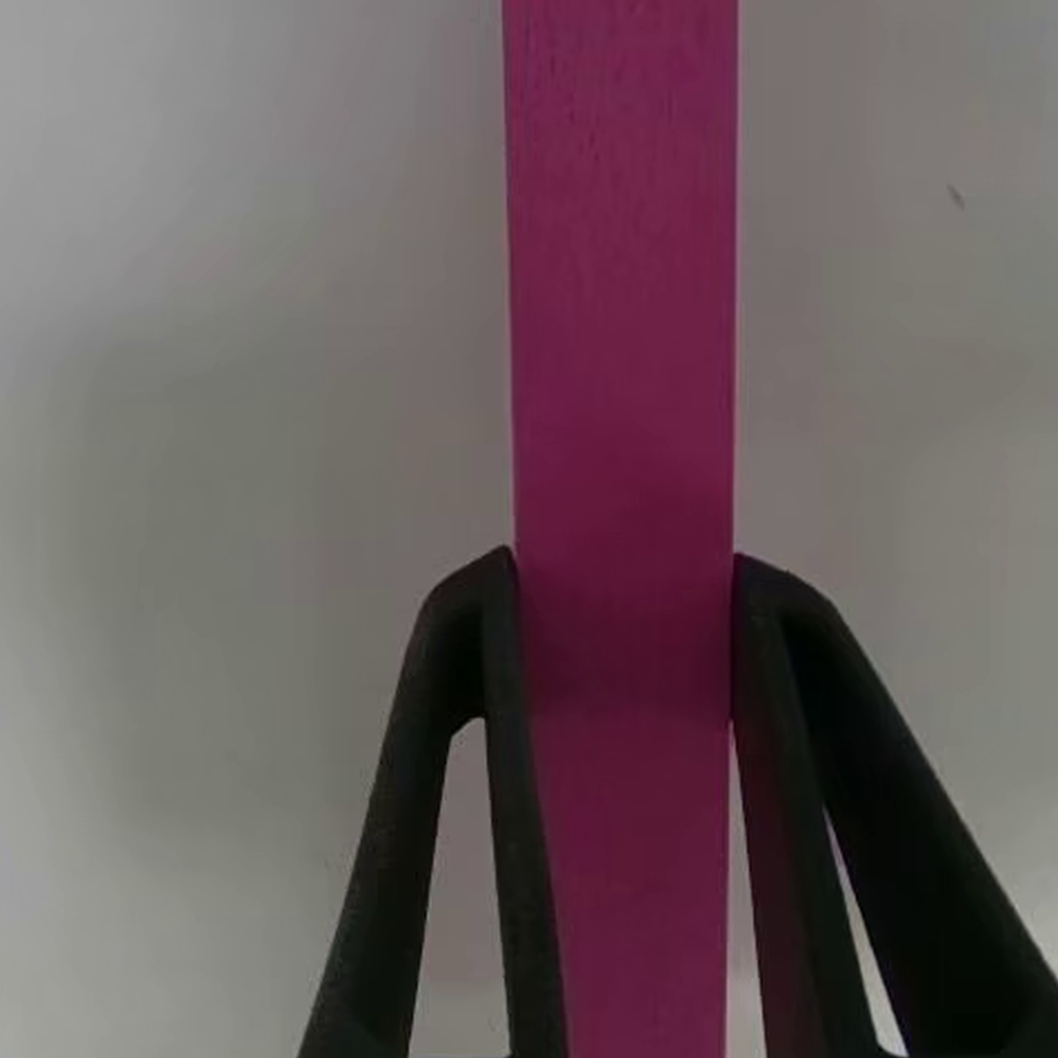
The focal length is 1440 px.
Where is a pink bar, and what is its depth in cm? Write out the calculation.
Position in the image: (623, 541)
Edge pixels: (516, 565), (732, 565)
Size in pixels = 732 - 516 = 216 px
True size: about 1.7 cm
Distance from the camera = focal length * true size / size in pixels = 1440 * 1.7 / 216 = 11.3 cm
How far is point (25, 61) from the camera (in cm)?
13.4
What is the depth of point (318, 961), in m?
0.16
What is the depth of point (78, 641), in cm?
14.7
